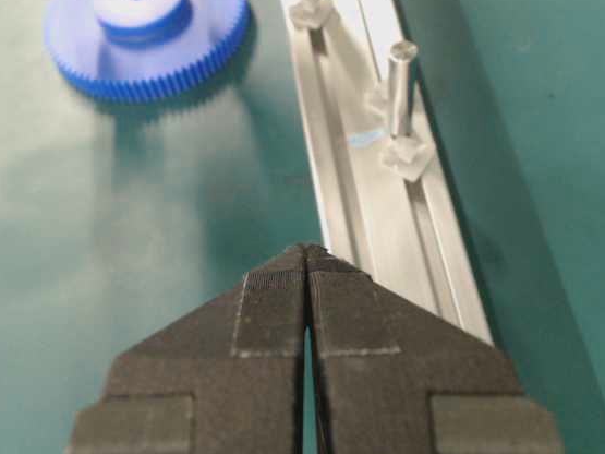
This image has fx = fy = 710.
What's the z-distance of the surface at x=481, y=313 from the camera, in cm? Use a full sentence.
Relative to the camera, the surface at x=481, y=313 sits at a depth of 29.9 cm.
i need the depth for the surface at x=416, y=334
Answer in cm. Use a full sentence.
From where the picture was taken, the surface at x=416, y=334 is about 10.1 cm away.
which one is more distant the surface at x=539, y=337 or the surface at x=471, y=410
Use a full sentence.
Between the surface at x=471, y=410 and the surface at x=539, y=337, the one that lies farther from the camera is the surface at x=539, y=337.
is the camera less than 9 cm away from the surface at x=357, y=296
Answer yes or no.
No
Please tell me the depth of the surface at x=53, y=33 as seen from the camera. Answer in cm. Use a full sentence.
Looking through the camera, the surface at x=53, y=33 is about 42.2 cm away.
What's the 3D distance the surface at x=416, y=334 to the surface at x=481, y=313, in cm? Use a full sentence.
The distance separating the surface at x=416, y=334 and the surface at x=481, y=313 is roughly 20.8 cm.
